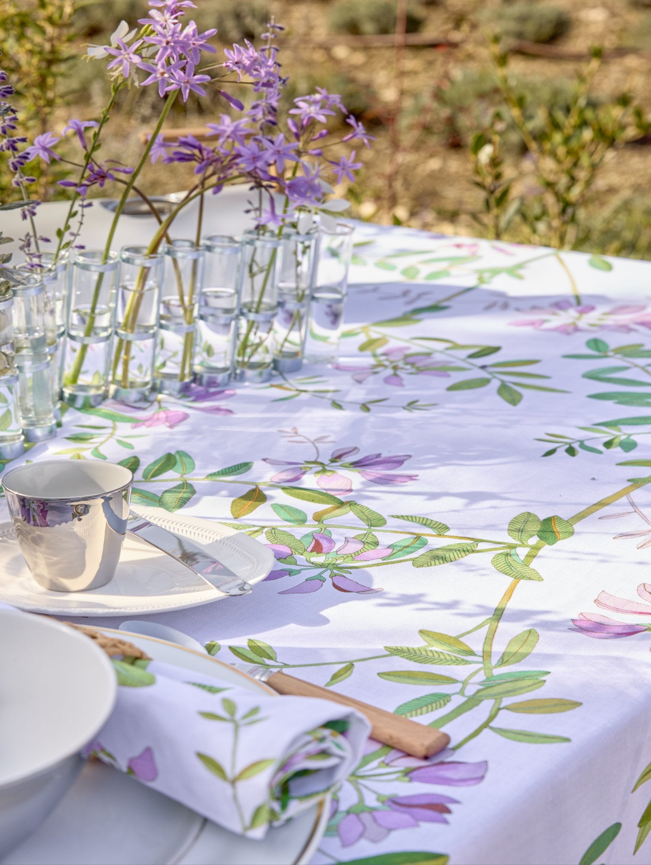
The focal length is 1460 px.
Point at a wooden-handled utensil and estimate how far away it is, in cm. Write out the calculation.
Position in the image: (376, 716)
Opposite edges: (232, 664), (443, 747)
Apparent span = √((443 − 232)² + (747 − 664)²) = 227 px
Real span ≈ 12.5 cm
Distance = focal length × real span ÷ apparent span = 1460 × 12.5 ÷ 227 = 80.4 cm
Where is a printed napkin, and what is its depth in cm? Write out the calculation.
Position in the image: (226, 746)
Opposite edges: (107, 722), (351, 769)
Apparent span = √((351 − 107)² + (769 − 722)²) = 248 px
Real span ≈ 12.3 cm
Distance = focal length × real span ÷ apparent span = 1460 × 12.3 ÷ 248 = 72.4 cm
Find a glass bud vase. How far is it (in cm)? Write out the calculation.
Position in the image: (89, 328)
Opposite edges: (82, 407), (96, 250)
Apparent span = √((96 − 82)² + (407 − 250)²) = 158 px
Real span ≈ 13.9 cm
Distance = focal length × real span ÷ apparent span = 1460 × 13.9 ÷ 158 = 128.4 cm
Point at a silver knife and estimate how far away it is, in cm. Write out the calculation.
Position in the image: (189, 555)
Opposite edges: (129, 518), (247, 592)
Apparent span = √((247 − 129)² + (592 − 518)²) = 139 px
Real span ≈ 9.1 cm
Distance = focal length × real span ÷ apparent span = 1460 × 9.1 ÷ 139 = 95.6 cm
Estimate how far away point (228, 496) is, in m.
1.125
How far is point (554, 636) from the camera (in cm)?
92.5
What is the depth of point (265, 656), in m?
0.893
